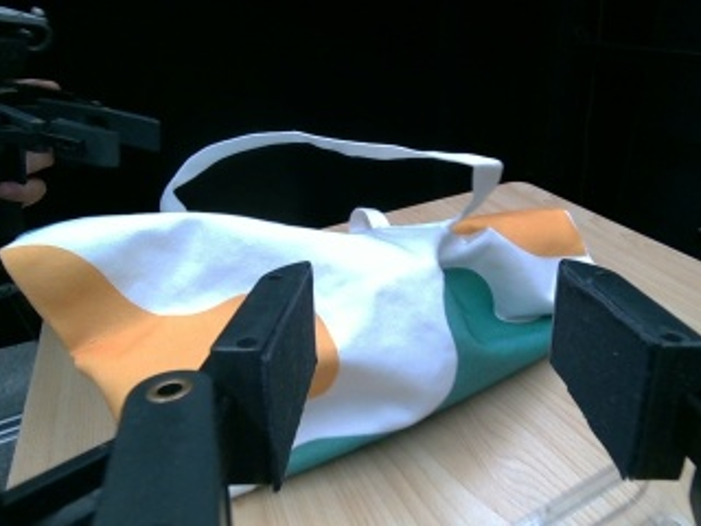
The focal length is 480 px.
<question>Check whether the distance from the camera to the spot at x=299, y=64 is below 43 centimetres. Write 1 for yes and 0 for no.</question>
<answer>0</answer>
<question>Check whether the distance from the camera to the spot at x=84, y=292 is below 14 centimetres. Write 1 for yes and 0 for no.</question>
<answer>0</answer>
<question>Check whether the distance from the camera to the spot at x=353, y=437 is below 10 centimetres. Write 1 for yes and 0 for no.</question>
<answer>0</answer>
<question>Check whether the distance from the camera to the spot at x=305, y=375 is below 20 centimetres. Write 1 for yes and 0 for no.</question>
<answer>1</answer>
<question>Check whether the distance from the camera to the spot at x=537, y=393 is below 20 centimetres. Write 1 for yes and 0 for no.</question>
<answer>0</answer>
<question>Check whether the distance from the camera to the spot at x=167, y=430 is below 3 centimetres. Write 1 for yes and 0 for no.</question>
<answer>0</answer>
